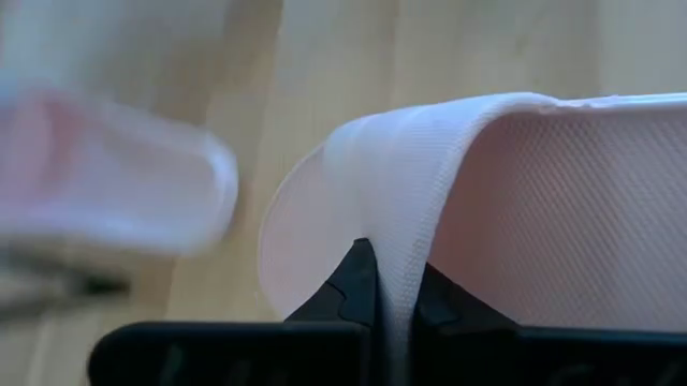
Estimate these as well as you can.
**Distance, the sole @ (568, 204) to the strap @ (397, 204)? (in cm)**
Around 7.6 centimeters.

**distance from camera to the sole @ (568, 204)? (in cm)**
12.6 centimeters from the camera.

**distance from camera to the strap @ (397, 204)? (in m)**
The depth is 0.090 meters.

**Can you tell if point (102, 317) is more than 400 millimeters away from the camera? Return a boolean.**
false

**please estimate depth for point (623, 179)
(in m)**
The depth is 0.120 meters.

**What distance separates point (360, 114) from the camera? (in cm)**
It's 23.5 centimeters away.

